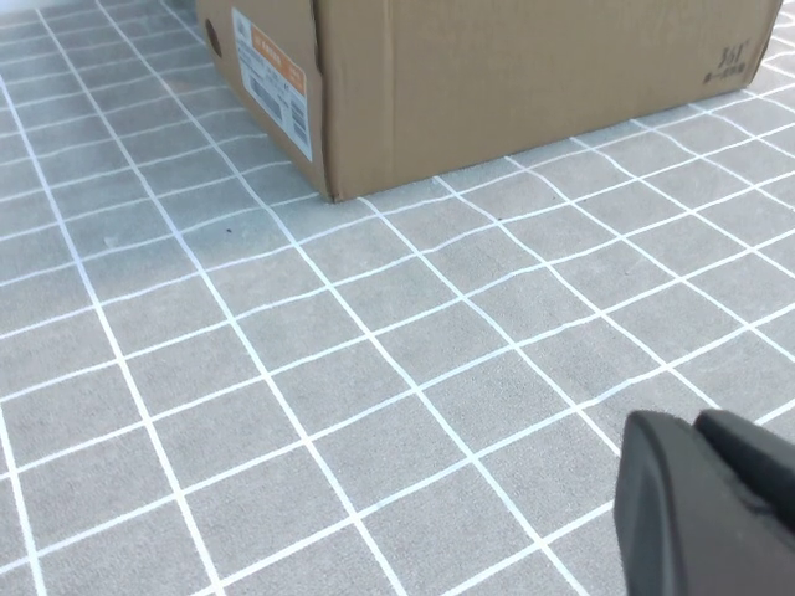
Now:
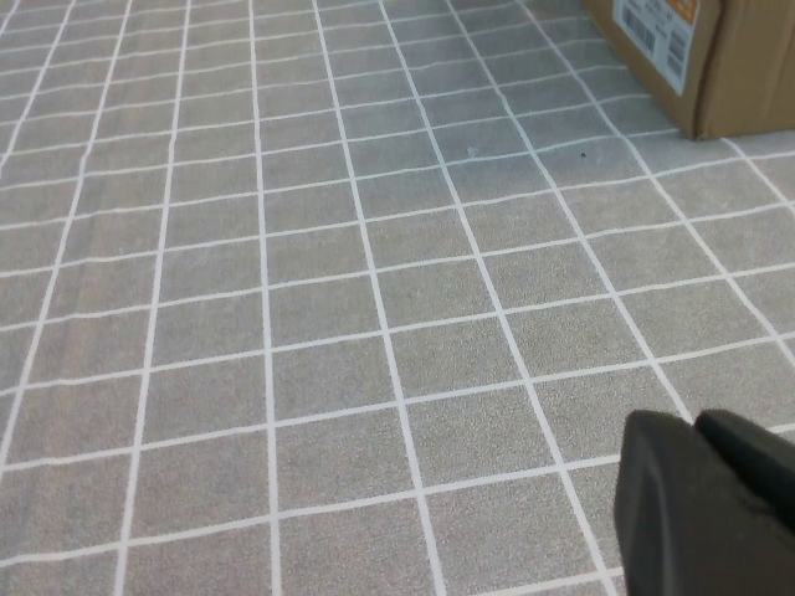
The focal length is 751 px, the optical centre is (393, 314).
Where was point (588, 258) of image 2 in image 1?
[238, 341]
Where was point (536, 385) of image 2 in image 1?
[188, 497]
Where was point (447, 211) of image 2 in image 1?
[84, 314]
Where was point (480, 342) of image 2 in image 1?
[125, 460]
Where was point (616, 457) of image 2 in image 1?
[274, 557]
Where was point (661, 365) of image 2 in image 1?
[314, 442]
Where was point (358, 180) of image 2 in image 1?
out of view
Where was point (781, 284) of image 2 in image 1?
[418, 335]
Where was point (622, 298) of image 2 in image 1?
[274, 378]
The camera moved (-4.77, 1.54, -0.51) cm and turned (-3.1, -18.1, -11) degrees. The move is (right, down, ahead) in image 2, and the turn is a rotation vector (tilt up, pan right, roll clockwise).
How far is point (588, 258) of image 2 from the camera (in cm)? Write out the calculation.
In image 1: (238, 341)
Lens distortion: small
With the camera's turn undone = (238, 341) rotated by (3.1, 18.1, 11) degrees = (478, 293)
Disparity in x = 478 - 588 = -110 px
Pixels from centre = 478 - 393 = 85 px
Depth = (focal length · move right - pixels from centre · move ahead) / disparity = (751 · (-4.77) - 85 · (-0.51)) / (-110) = (-3582.27 - (-43.35)) / (-110) = -3538.92 / (-110) = 32.2 cm
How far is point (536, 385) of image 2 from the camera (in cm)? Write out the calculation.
In image 1: (188, 497)
Lens distortion: small
With the camera's turn undone = (188, 497) rotated by (3.1, 18.1, 11) degrees = (404, 430)
Disparity in x = 404 - 536 = -132 px
Pixels from centre = 404 - 393 = 11 px
Depth = (focal length · move right - pixels from centre · move ahead) / disparity = (751 · (-4.77) - 11 · (-0.51)) / (-132) = (-3582.27 - (-5.61)) / (-132) = -3576.66 / (-132) = 27.1 cm
